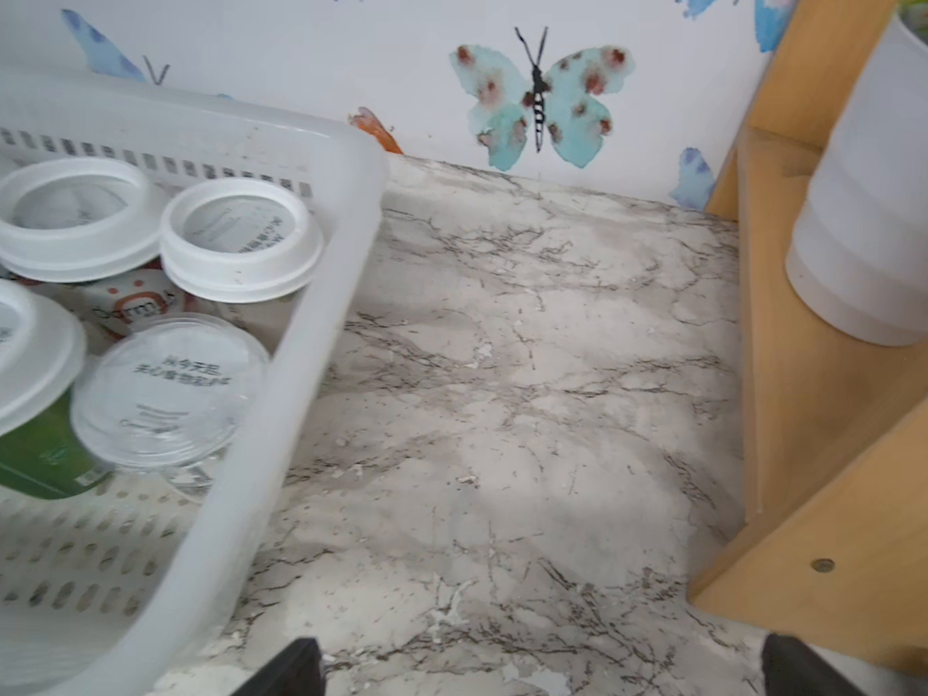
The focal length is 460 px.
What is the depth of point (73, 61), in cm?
41.3
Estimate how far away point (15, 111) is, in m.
0.238
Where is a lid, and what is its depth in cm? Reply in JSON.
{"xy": [167, 391], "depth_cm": 19.6}
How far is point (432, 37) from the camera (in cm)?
37.7
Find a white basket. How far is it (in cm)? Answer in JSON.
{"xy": [39, 605], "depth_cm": 19.7}
